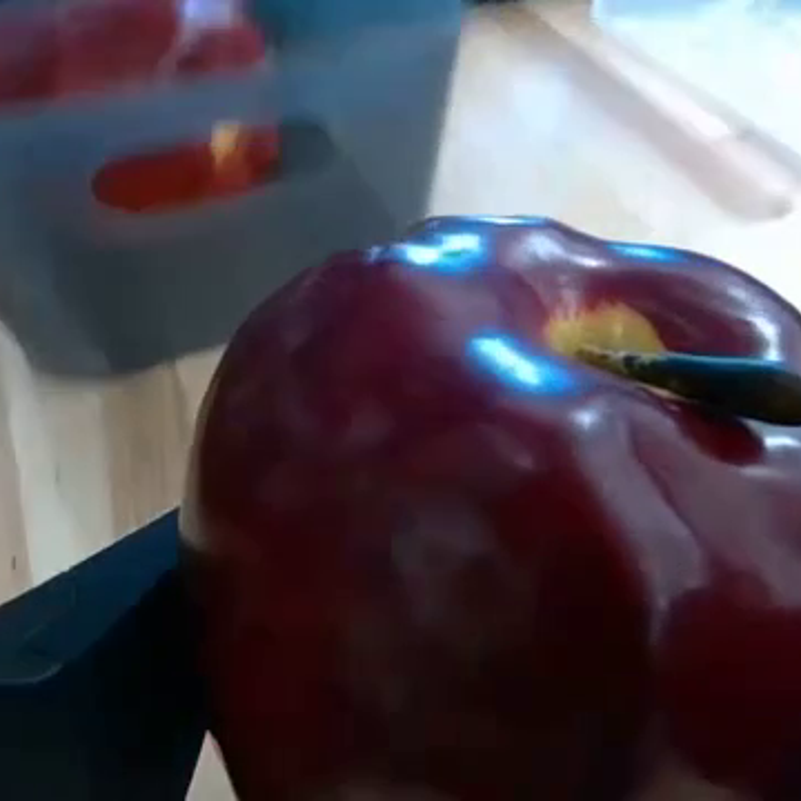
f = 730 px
move needed by the fingertips to reach the smoky dark tub at pixel column 159, row 181, gripper frame
Measure in centimeters. Roughly is fine. left 7 / up 5 / forward 7
